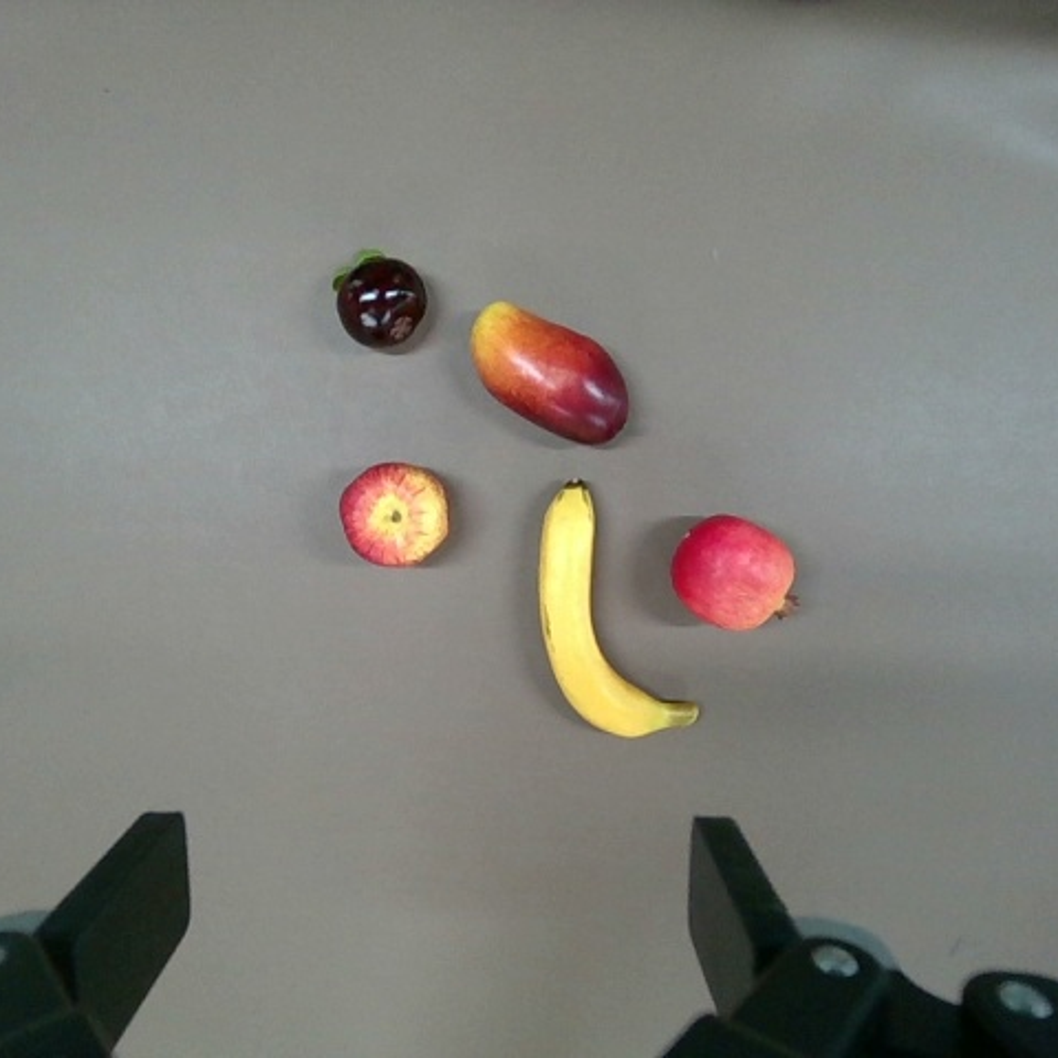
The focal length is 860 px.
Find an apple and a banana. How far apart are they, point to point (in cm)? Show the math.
Apple: pixel (393, 508), depth ≈ 55.7 cm
Banana: pixel (605, 699), depth ≈ 59.0 cm
Difference in the image plane ≈ 19.3 cm
Depth difference = 59.0 - 55.7 = 3.3 cm
Straight-line distance = sqrt(difference in the image plane^2 + depth difference^2) = sqrt(19.3^2 + 3.3^2) = 19.6 cm
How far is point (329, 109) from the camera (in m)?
0.601
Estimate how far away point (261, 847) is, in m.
0.643
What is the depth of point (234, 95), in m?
0.602
